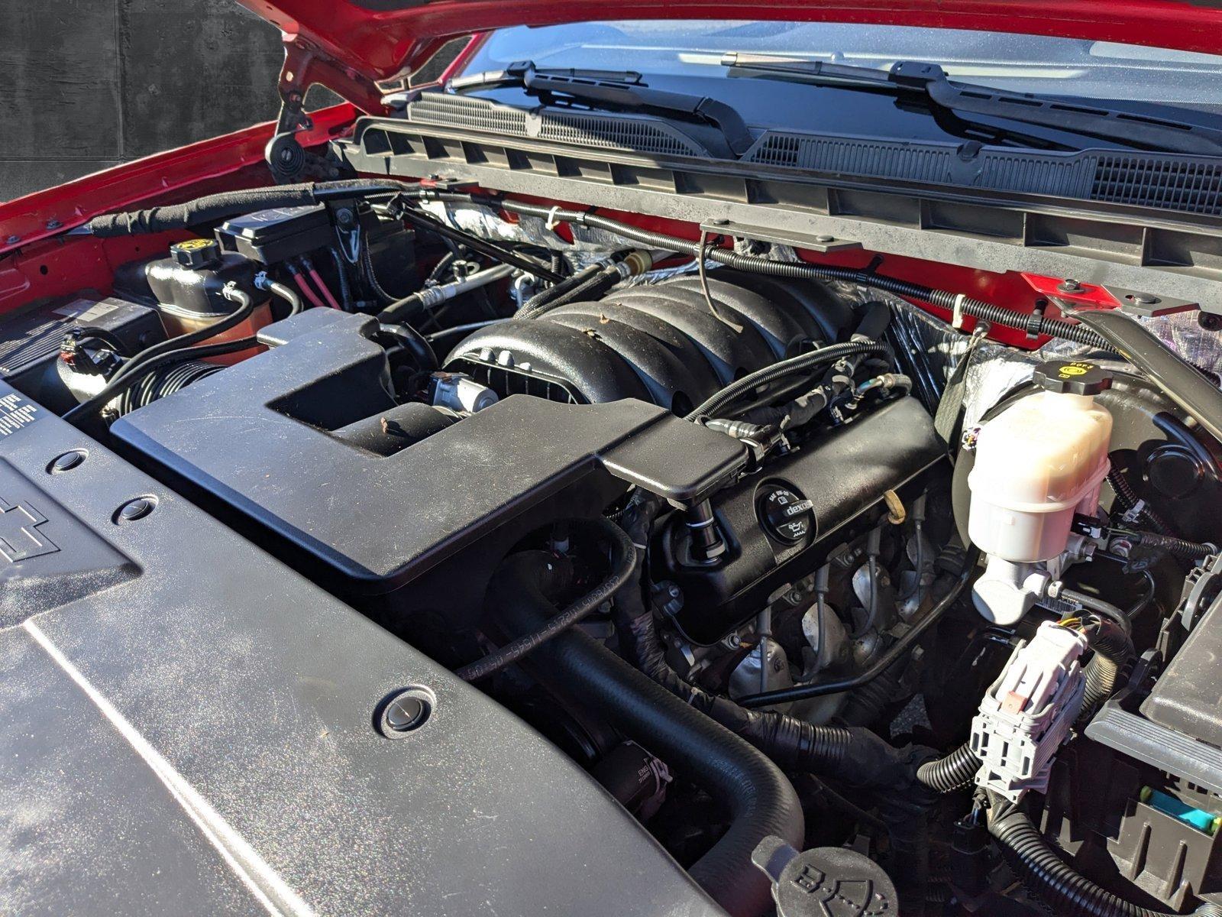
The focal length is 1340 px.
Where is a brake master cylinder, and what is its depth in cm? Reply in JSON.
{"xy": [1036, 484], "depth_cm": 103.5}
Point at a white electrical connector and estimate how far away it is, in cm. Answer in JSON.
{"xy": [1029, 712], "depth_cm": 94.7}
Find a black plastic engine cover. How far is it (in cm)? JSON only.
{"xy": [415, 486], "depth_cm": 101.3}
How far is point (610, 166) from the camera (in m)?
1.51
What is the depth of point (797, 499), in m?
1.22
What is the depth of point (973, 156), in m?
1.25
